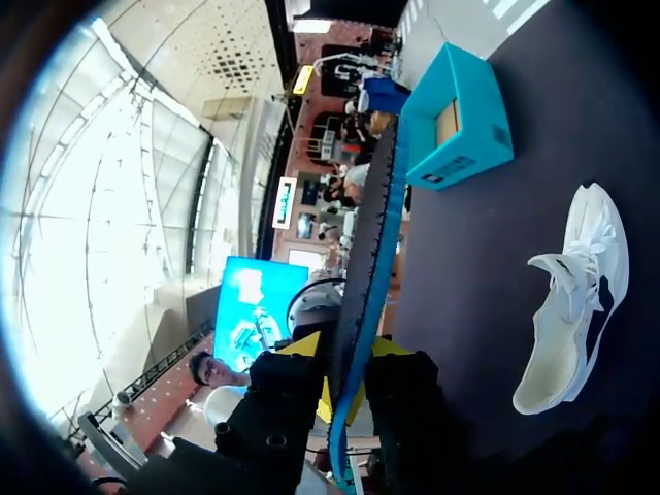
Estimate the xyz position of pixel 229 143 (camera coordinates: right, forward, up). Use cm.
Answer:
(-328.1, 501.4, 314.1)

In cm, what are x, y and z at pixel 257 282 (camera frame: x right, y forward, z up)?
(-61.3, 144.1, -20.0)

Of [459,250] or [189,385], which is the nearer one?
[459,250]

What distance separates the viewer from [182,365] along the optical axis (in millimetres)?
2998

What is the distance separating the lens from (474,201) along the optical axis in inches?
17.90

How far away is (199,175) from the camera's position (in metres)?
4.69

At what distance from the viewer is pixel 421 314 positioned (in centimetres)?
67.9

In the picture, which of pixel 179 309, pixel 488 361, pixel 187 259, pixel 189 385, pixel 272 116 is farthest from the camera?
pixel 272 116

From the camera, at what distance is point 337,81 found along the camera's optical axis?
14.745 feet

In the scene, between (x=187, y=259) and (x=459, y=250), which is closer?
(x=459, y=250)

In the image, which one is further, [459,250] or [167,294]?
[167,294]

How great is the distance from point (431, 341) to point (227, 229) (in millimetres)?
6188

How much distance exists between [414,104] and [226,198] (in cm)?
601.7

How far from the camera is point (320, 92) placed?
5182 mm

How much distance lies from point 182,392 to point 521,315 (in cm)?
411.9

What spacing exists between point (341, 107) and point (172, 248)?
6.07m

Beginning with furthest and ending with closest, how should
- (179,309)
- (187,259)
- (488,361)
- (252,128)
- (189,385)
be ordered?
(252,128), (187,259), (179,309), (189,385), (488,361)

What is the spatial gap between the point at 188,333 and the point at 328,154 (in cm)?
575.1

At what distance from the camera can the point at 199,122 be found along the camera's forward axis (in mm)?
4178

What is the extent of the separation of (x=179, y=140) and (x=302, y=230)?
175.99 inches

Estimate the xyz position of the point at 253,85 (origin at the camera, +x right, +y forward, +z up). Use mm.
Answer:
(-2628, 4455, 4869)

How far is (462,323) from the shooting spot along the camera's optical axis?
45.1 centimetres

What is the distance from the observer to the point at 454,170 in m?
0.46
